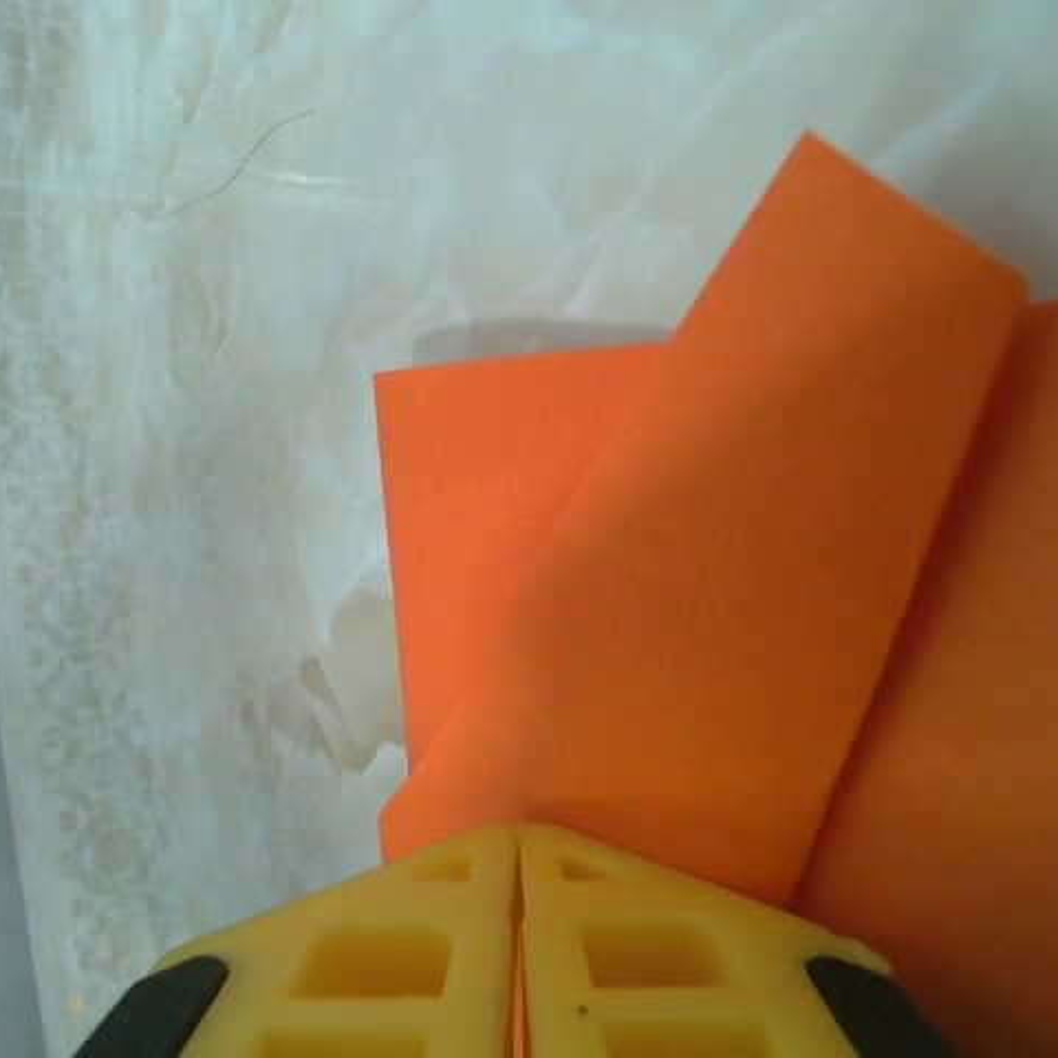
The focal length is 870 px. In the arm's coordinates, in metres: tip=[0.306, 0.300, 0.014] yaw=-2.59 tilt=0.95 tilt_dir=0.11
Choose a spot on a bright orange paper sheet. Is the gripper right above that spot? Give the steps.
Bright orange paper sheet: pixel (662, 545)
Going straight down, the gripper lands at: (577, 845)
Error right in the picture ≈ 0.019 m
Error up in the picture ≈ 0.036 m
Picture right, in the arm's axes = (cos(yaw), sin(yaw)) = (cos(-2.59), sin(-2.59)) = (-0.852, -0.524)
Picture up, in the arm's axes = (-sin(yaw), cos(yaw)) = (0.524, -0.852)
Move = error right × picture right + error up × picture up = 0.019 × (-0.852, -0.524) + 0.036 × (0.524, -0.852) = (0.003, -0.041) m
Goal = tip + move = (0.306, 0.300) + (0.003, -0.041) = (0.309, 0.259) m
Distance to move = √(0.003² + (-0.041)²) = 0.041 m
Lined up (within 0.02 m)? 0.041 ≥ 0.02, so no
